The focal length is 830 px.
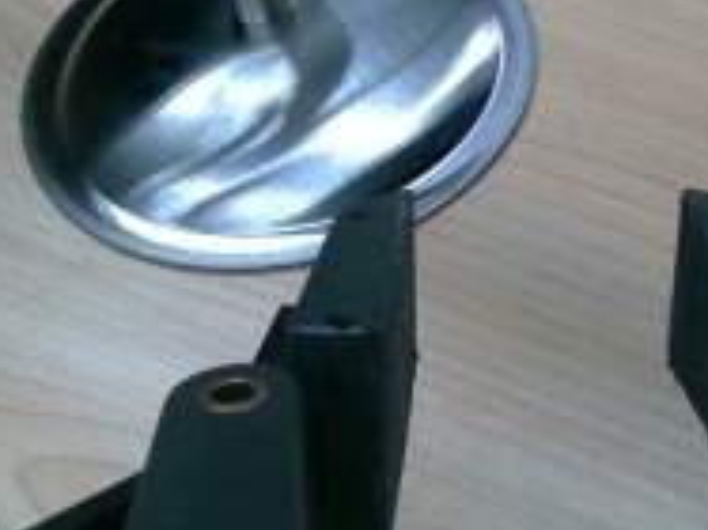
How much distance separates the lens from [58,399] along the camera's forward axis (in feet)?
0.642

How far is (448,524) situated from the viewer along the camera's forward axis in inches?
6.56

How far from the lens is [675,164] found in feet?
0.668

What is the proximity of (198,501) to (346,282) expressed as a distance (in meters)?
0.028

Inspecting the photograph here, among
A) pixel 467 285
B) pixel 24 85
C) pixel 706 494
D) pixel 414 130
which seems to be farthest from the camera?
pixel 24 85

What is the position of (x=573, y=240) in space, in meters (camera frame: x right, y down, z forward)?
(0.054, -0.006, 0.197)

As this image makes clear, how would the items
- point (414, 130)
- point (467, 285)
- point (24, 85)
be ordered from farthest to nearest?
point (24, 85) > point (414, 130) > point (467, 285)

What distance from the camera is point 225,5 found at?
0.789 ft

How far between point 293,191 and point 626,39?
0.107 meters

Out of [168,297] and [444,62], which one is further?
[444,62]

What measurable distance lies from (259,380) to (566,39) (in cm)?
19.0

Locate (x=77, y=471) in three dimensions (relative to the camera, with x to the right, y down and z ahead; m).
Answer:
(-0.057, 0.043, 0.186)

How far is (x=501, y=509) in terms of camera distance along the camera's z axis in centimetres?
16.6

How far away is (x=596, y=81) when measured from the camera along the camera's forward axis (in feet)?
0.731

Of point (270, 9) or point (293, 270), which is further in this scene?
point (270, 9)

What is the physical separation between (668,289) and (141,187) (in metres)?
0.134

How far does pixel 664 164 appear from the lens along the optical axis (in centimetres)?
20.4

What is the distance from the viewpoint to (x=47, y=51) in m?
0.256

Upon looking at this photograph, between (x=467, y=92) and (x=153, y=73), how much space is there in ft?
0.289

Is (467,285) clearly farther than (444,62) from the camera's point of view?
No

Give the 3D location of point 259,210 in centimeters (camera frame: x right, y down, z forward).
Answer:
(-2.3, -1.4, 21.1)

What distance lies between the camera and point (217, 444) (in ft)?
0.217
